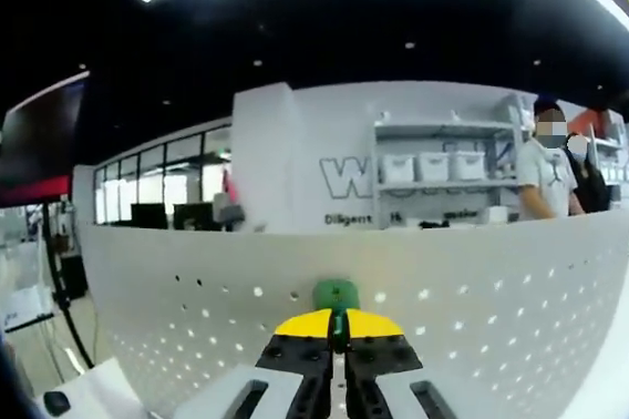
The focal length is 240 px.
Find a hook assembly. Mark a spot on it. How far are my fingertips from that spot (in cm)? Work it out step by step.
Where the fingertips would meet: pixel (358, 296), depth ≈ 12.8 cm
Hook assembly: pixel (336, 294), depth ≈ 12.4 cm
Forward = object depth - fingertip depth = 12.4 - 12.8 = -0.4 cm
Right of the fingertips ≈ -1.3 cm
Down from the fingertips ≈ -0.3 cm
Total distance = sqrt(forward^2 + right^2 + down^2) = sqrt((-0.4)^2 + (-1.3)^2 + (-0.3)^2) = 1.4 cm
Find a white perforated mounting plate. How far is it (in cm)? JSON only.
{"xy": [512, 304], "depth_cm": 11.6}
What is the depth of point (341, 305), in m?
0.121
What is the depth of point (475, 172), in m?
1.821
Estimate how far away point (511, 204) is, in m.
2.191
